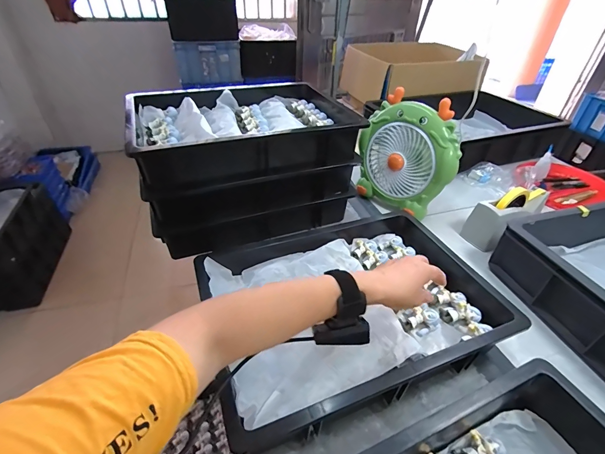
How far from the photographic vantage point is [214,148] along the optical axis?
56.5 cm

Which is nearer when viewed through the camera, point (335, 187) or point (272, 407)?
point (272, 407)

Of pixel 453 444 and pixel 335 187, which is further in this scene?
pixel 335 187

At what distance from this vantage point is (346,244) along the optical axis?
645mm

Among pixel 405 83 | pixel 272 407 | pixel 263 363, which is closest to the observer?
pixel 272 407

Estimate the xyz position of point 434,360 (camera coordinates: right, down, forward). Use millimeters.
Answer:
(174, 176, 415)

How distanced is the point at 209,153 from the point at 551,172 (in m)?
1.08

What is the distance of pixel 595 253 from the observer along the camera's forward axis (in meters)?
0.71

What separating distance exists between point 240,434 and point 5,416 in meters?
0.22

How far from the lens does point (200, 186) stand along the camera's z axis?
2.004 feet

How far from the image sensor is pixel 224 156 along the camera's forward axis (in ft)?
1.90

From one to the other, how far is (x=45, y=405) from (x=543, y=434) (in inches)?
21.86

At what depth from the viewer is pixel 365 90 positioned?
166.1cm

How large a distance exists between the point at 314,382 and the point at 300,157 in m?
0.41

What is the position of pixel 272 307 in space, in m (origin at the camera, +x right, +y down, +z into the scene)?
(-0.033, 0.088, 0.342)

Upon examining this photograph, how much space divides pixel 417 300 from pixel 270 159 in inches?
14.86

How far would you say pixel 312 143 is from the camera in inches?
24.68

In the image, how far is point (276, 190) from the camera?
658 millimetres

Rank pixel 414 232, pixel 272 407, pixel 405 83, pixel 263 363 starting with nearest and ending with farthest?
1. pixel 272 407
2. pixel 263 363
3. pixel 414 232
4. pixel 405 83

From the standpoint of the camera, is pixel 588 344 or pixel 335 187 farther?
pixel 335 187

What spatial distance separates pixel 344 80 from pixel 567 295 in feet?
4.90

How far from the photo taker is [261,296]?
33.9 centimetres

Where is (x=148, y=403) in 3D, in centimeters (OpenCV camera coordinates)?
(-11.4, 13.1, 23.4)
